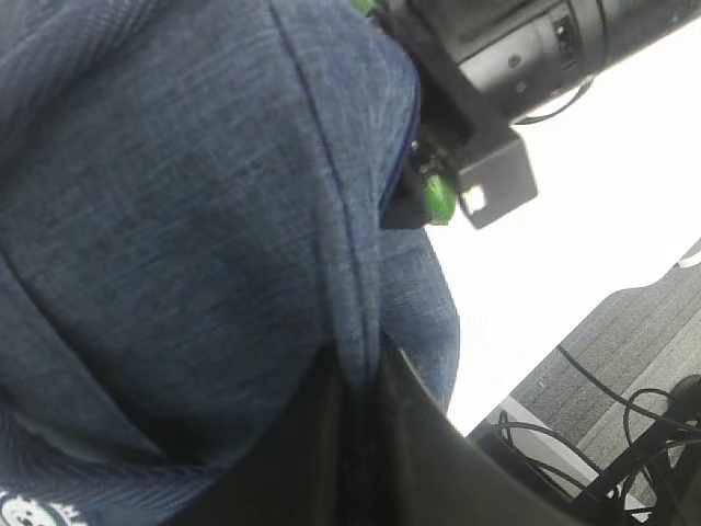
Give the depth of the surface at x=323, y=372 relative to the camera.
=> 10.3cm from the camera.
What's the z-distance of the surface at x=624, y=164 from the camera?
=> The camera is 45.1cm from the surface at x=624, y=164.
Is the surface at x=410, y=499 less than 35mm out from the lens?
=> no
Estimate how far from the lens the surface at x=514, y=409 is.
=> 87.4cm, roughly.
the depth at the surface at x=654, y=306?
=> Its depth is about 146.4cm.
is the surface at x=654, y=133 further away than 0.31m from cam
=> yes
